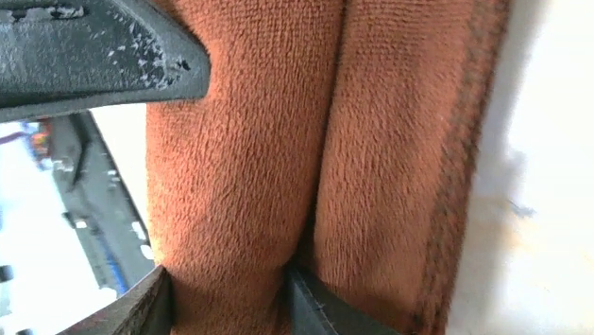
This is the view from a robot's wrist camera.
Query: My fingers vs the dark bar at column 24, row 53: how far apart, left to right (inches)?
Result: Something like 2.0 inches to the left.
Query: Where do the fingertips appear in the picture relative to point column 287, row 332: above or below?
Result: In the picture, the fingertips are above point column 287, row 332.
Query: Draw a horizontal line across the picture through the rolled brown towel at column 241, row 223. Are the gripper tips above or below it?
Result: In the picture, the gripper tips are below the rolled brown towel at column 241, row 223.
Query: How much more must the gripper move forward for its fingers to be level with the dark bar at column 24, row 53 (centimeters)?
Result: 1.6 centimeters more.
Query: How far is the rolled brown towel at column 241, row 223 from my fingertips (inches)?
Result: Roughly 1.4 inches.
